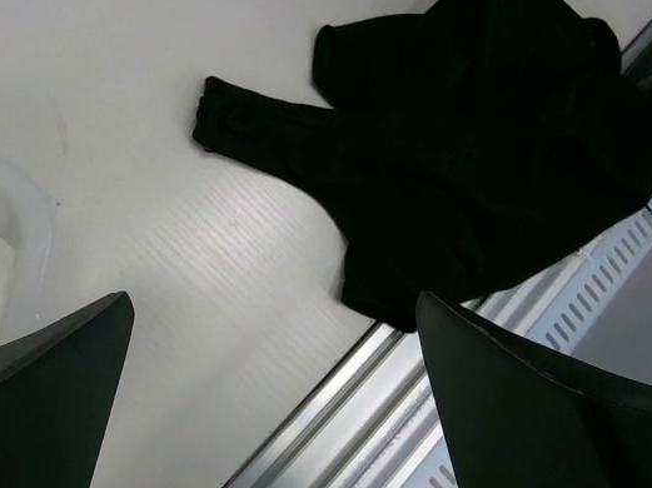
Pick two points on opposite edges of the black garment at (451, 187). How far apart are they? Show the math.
Actual size ≈ 21.7 cm
Edges: (376, 19), (497, 290)
Size in the image = sqrt((497 - 376)^2 + (290 - 19)^2) = 297 px
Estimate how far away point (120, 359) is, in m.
0.14
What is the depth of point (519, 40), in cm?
31.4
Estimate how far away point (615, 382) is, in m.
0.08
